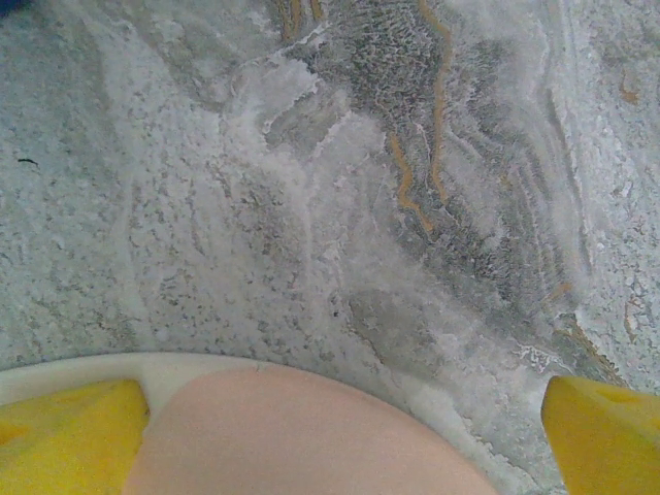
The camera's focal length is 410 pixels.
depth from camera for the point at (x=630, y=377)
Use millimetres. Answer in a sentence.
That's 137 millimeters.
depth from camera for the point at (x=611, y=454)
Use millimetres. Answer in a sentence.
That's 71 millimeters.
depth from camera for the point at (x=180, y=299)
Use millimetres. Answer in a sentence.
That's 97 millimeters.
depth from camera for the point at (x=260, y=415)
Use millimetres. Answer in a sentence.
That's 100 millimeters.
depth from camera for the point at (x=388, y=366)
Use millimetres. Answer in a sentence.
That's 112 millimeters.
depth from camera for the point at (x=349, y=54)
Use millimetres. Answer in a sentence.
That's 105 millimeters.
